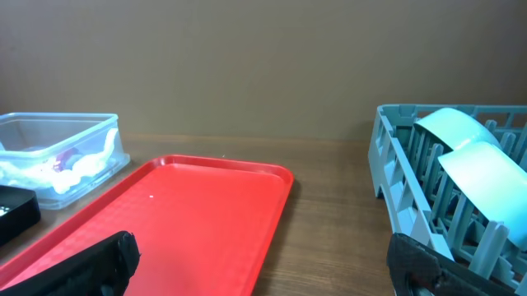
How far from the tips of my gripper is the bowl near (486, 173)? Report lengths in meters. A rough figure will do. Looks like 0.27 meters.
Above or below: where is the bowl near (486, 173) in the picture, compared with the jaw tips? In the picture, the bowl near (486, 173) is above the jaw tips.
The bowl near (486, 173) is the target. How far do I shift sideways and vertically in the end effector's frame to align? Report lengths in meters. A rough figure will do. Shift 0.22 meters to the right and 0.06 meters down.
